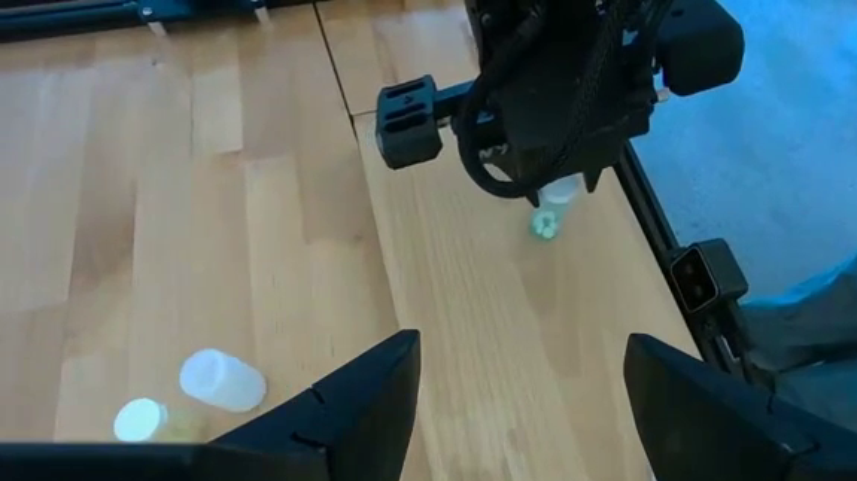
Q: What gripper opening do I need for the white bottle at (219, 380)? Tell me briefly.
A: 3.4cm wide.
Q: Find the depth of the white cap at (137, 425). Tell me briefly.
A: 28.8cm from the camera.
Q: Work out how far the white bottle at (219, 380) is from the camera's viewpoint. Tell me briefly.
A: Close to 30.3cm.
